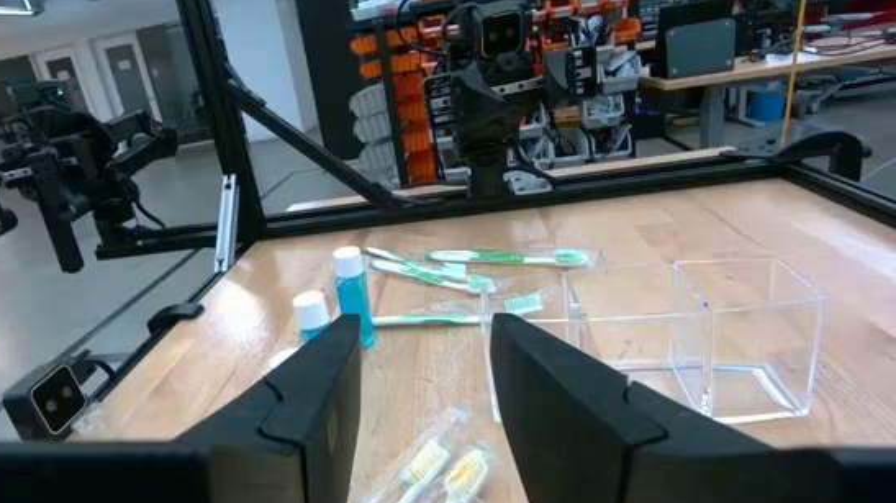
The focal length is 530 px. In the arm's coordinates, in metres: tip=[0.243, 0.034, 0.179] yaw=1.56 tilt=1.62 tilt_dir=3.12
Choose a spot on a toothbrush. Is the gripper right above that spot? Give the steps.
Toothbrush: at (425, 469)
Spot straight below the gripper: below the picture
Error right in the picture ≈ -0.014 m
Error up in the picture ≈ 0.162 m
Picture right, in the arm's axes = (cos(yaw), sin(yaw)) = (cos(1.56), sin(1.56)) = (0.011, 1.000)
Picture up, in the arm's axes = (-sin(yaw), cos(yaw)) = (-1.000, 0.011)
Move = error right × picture right + error up × picture up = -0.014 × (0.011, 1.000) + 0.162 × (-1.000, 0.011) = (-0.162, -0.012) m
Target = tip + move = (0.243, 0.034) + (-0.162, -0.012) = (0.081, 0.022) m
Length of the move = √((-0.162)² + (-0.012)²) = 0.162 m
Lined up (within 0.02 m)? 0.162 ≥ 0.02, so no
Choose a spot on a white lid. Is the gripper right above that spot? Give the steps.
White lid: at (308, 303)
Spot straight below the gripper: below the picture
Error right in the picture ≈ -0.074 m
Error up in the picture ≈ 0.235 m
Picture right, in the arm's axes = (cos(yaw), sin(yaw)) = (cos(1.56), sin(1.56)) = (0.011, 1.000)
Picture up, in the arm's axes = (-sin(yaw), cos(yaw)) = (-1.000, 0.011)
Move = error right × picture right + error up × picture up = -0.074 × (0.011, 1.000) + 0.235 × (-1.000, 0.011) = (-0.236, -0.071) m
Target = tip + move = (0.243, 0.034) + (-0.236, -0.071) = (0.007, -0.037) m
Length of the move = √((-0.236)² + (-0.071)²) = 0.246 m
Lined up (within 0.02 m)? 0.246 ≥ 0.02, so no
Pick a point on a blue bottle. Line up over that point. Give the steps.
Blue bottle: at (351, 280)
Spot straight below the gripper: below the picture
Error right in the picture ≈ -0.051 m
Error up in the picture ≈ 0.312 m
Picture right, in the arm's axes = (cos(yaw), sin(yaw)) = (cos(1.56), sin(1.56)) = (0.011, 1.000)
Picture up, in the arm's axes = (-sin(yaw), cos(yaw)) = (-1.000, 0.011)
Move = error right × picture right + error up × picture up = -0.051 × (0.011, 1.000) + 0.312 × (-1.000, 0.011) = (-0.313, -0.048) m
Target = tip + move = (0.243, 0.034) + (-0.313, -0.048) = (-0.070, -0.014) m
Length of the move = √((-0.313)² + (-0.048)²) = 0.317 m
Already lined up (within 0.02 m)? 0.317 ≥ 0.02, so no
